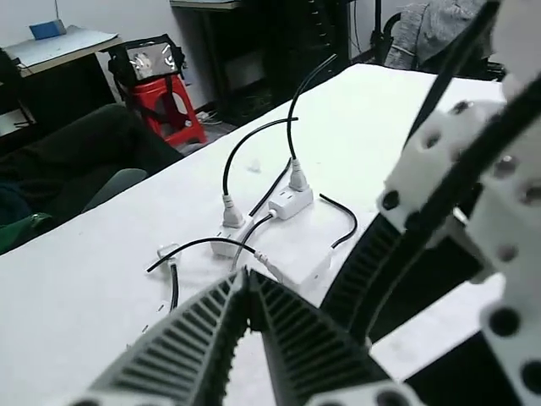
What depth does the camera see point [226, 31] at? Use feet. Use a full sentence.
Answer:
The distance from the camera to point [226, 31] comes out to 7.8 feet.
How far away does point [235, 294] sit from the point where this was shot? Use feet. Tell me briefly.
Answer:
The camera is separated from point [235, 294] by 0.4 feet.
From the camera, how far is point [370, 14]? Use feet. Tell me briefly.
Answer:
The scene depth at point [370, 14] is 8.1 feet.
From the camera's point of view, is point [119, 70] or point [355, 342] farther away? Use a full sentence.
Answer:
Of point [355, 342] and point [119, 70], the more distant from the viewpoint is point [119, 70].
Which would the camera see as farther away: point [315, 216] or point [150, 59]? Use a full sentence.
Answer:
Between point [315, 216] and point [150, 59], the more distant from the lens is point [150, 59].
